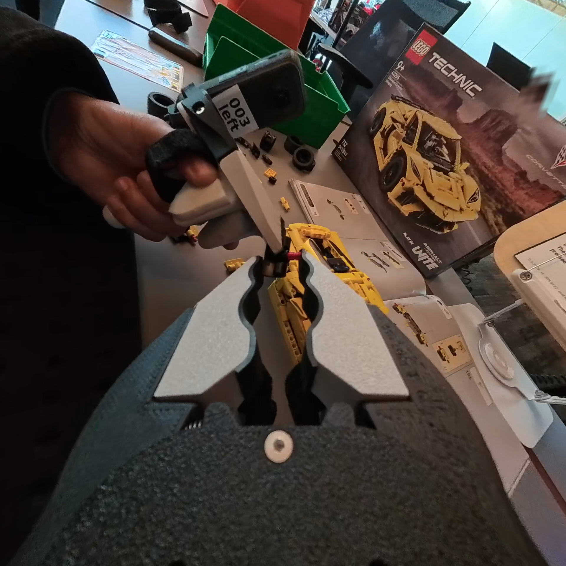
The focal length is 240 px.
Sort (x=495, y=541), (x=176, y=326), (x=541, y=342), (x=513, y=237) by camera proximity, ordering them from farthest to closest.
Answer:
1. (x=541, y=342)
2. (x=513, y=237)
3. (x=176, y=326)
4. (x=495, y=541)

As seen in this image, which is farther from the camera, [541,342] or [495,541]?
[541,342]

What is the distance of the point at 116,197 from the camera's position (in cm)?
17.9

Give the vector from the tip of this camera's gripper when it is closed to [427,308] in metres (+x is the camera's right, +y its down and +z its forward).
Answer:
(0.232, 0.056, 0.229)

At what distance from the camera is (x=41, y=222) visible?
186mm

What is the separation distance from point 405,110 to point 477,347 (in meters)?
0.47

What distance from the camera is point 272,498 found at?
43 mm

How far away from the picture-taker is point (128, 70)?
15.59 inches

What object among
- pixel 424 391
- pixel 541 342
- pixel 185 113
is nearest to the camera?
pixel 424 391

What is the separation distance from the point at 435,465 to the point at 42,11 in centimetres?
140.6

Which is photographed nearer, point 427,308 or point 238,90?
point 238,90

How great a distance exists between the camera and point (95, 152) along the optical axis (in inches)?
7.03

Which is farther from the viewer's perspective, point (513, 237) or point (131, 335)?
point (513, 237)

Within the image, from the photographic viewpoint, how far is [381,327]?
0.276ft

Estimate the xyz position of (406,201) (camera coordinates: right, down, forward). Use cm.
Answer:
(25.1, -16.5, 48.2)

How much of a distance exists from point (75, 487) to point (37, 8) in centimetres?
107.2

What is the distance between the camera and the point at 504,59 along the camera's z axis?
128.5cm

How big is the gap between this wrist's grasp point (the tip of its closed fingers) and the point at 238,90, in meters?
0.16

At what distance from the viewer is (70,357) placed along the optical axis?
15.3 centimetres

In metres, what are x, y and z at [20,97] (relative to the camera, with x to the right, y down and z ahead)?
(-0.178, -0.126, 0.161)

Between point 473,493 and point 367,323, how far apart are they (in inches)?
1.91

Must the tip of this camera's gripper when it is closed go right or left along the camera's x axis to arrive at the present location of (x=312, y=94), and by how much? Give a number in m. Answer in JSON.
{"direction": "right", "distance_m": 0.060}

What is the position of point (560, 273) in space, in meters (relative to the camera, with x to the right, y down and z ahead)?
(0.361, -0.012, 0.309)

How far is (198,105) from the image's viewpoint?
0.15m

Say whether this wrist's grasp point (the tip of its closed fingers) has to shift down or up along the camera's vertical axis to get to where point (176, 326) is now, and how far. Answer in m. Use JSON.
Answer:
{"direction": "down", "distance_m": 0.031}

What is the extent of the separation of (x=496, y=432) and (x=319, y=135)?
631 millimetres

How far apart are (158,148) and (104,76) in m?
0.13
